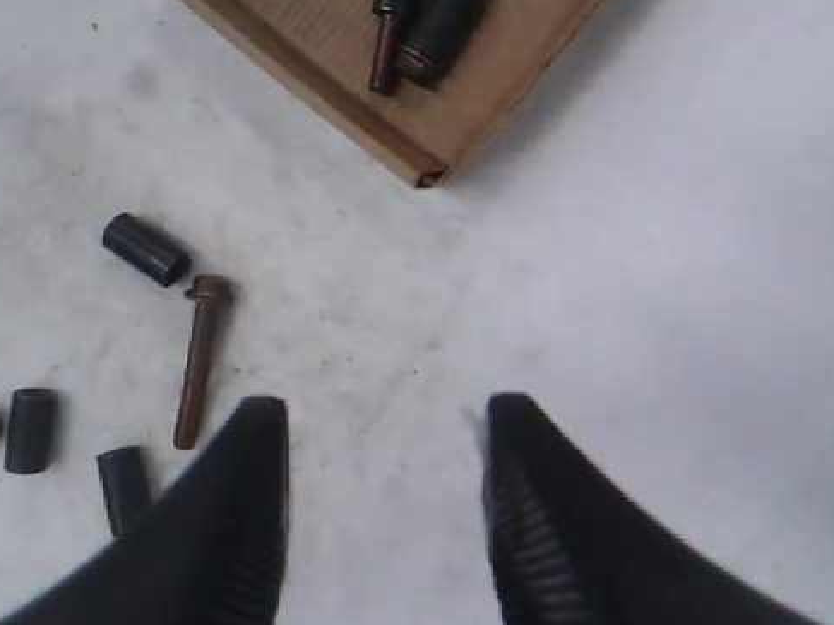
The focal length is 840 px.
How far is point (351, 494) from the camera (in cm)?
34.4
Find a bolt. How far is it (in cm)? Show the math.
Pixel: (201, 358)
Edges: (195, 440), (211, 275)
Apparent size = √((211 - 195)² + (440 - 275)²) = 166 px
Real size ≈ 7.1 cm
Distance from the camera = focal length · real size / apparent size = 840 · 7.1 / 166 = 35.9 cm
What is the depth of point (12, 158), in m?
0.378
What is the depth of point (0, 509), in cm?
37.5
